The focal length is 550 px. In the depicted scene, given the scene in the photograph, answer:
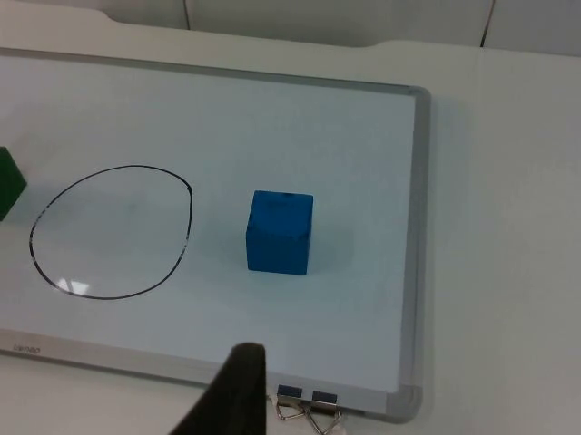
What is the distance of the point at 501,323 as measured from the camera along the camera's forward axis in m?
0.444

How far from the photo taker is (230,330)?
0.437 meters

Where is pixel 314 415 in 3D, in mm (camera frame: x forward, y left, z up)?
(393, -18, -129)

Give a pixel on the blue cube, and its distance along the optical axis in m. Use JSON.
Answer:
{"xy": [280, 231], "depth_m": 0.434}

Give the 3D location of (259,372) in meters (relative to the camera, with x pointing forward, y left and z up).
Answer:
(0.101, 0.006, -0.026)

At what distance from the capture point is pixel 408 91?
639 millimetres

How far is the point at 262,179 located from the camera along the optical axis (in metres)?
0.548

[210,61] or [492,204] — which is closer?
[492,204]

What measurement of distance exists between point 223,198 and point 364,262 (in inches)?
5.90

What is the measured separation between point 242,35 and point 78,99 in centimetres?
25.9

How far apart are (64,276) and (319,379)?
23.3 cm

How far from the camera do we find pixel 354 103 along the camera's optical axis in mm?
626

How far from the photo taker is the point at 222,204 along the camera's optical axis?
1.726ft

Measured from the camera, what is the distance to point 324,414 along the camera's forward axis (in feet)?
1.290

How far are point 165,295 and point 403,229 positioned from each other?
0.218 m

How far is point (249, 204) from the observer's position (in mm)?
526

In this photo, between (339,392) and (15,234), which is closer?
(339,392)

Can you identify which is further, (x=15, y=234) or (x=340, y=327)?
(x=15, y=234)
